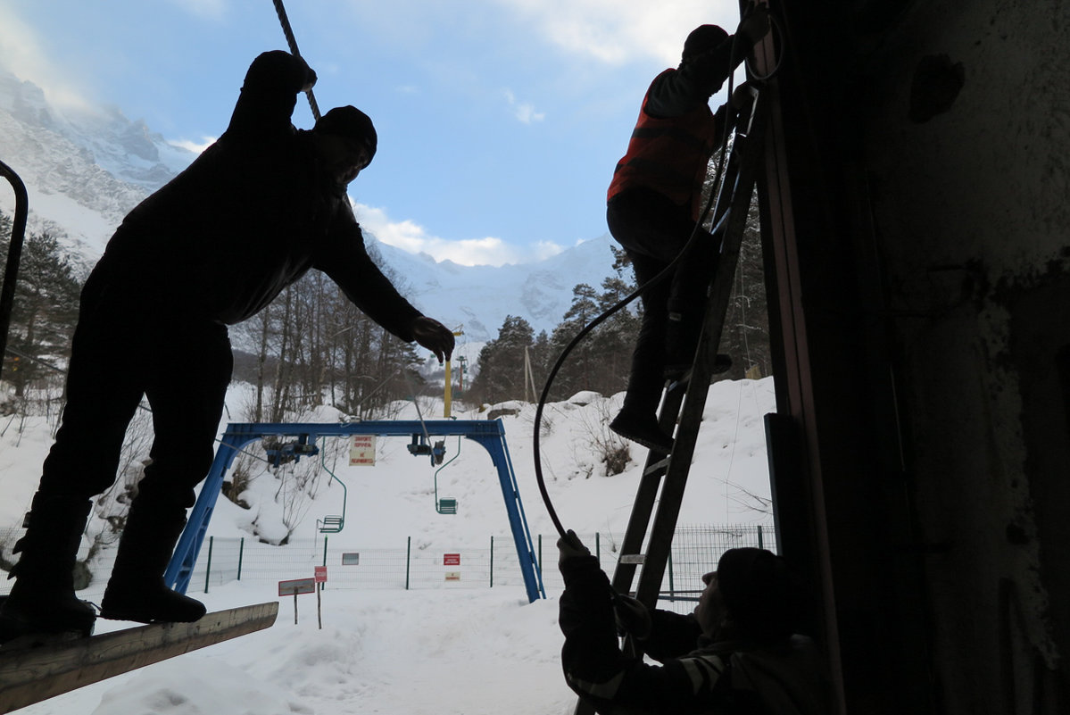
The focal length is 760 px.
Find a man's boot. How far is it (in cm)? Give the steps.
Pixel: (148, 569)
Endpoints: (145, 622), (151, 503)
Size in the image = sqrt((151 - 145)^2 + (622 - 503)^2) = 119 px
Real size ≈ 33.8 cm
Distance from the camera = focal length * real size / size in the image = 760 * 33.8 / 119 = 215.9 cm
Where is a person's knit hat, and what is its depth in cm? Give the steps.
Pixel: (758, 592)
Endpoints: (730, 549), (788, 635)
Size in the image = sqrt((788 - 730)^2 + (635 - 549)^2) = 104 px
Real size ≈ 26.6 cm
Distance from the camera = focal length * real size / size in the image = 760 * 26.6 / 104 = 194.4 cm
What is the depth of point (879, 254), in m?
2.213
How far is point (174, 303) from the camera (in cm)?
209.7
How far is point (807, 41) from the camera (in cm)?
239.7
